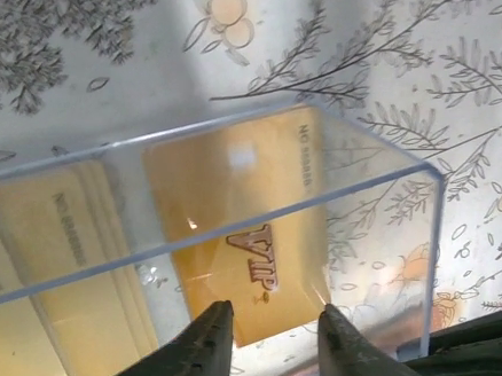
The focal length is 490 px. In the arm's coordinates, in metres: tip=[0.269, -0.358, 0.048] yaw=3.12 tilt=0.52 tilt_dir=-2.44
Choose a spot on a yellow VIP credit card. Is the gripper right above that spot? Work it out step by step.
Yellow VIP credit card: at (228, 173)
Spot straight below the gripper: (241, 266)
Gap right in the image ≈ -0.003 m
Gap up in the image ≈ 0.035 m
Image right, in the arm's axes = (cos(yaw), sin(yaw)) = (cos(3.12), sin(3.12)) = (-1.000, 0.022)
Image up, in the arm's axes = (-sin(yaw), cos(yaw)) = (-0.022, -1.000)
Move = gap right × image right + gap up × image up = -0.003 × (-1.000, 0.022) + 0.035 × (-0.022, -1.000) = (0.002, -0.035) m
Target = tip + move = (0.269, -0.358) + (0.002, -0.035) = (0.271, -0.393) m
Length of the move = √(0.002² + (-0.035)²) = 0.035 m
Lined up (within 0.02 m)? 0.035 ≥ 0.02, so no
